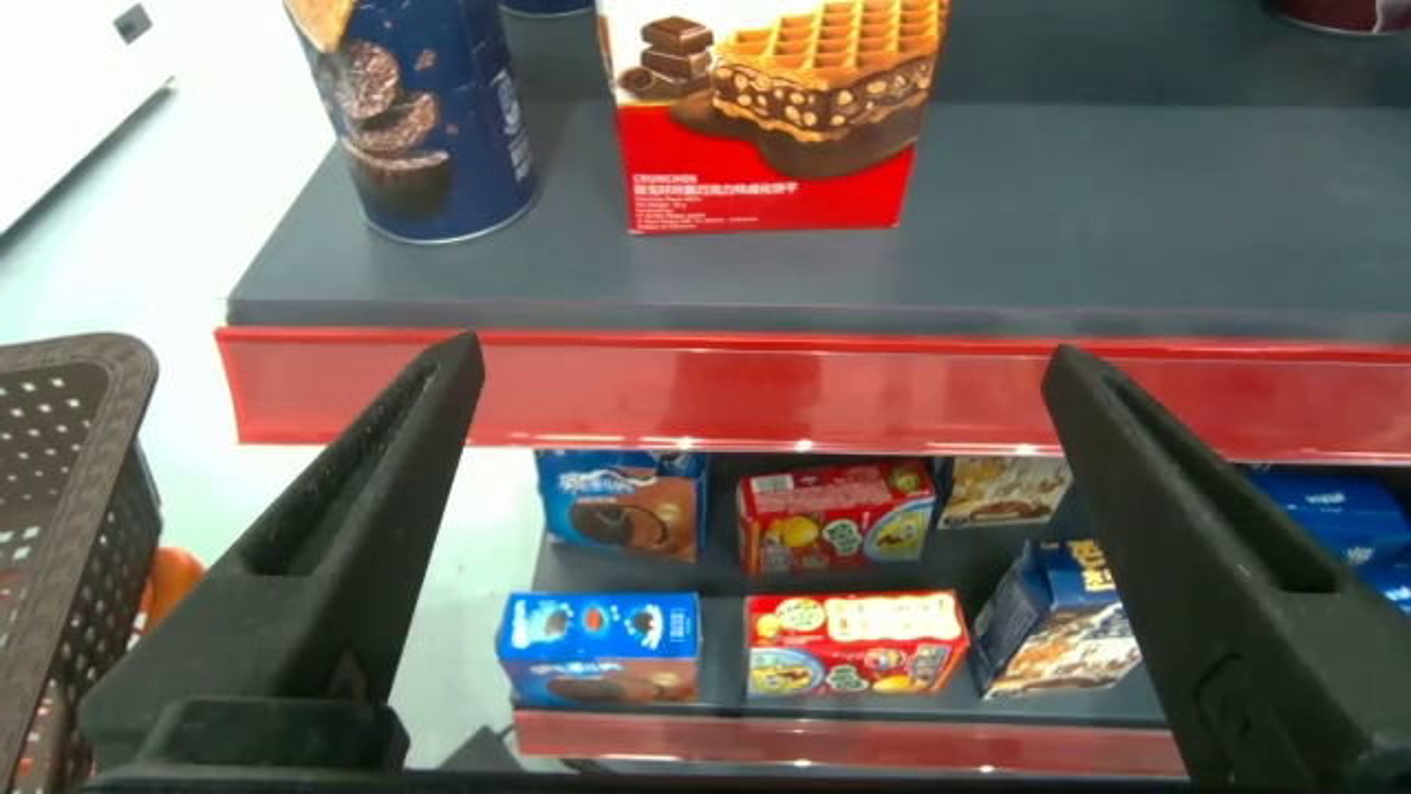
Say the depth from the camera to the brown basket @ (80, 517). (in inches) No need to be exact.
The brown basket @ (80, 517) sits about 10 in away.
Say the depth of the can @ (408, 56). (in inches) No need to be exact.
The can @ (408, 56) sits about 8 in away.
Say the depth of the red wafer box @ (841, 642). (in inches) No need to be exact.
The red wafer box @ (841, 642) sits about 19 in away.
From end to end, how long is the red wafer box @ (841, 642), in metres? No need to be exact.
Roughly 0.15 m at its longest.
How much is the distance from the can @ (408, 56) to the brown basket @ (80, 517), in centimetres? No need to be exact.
Estimated: 20 cm.
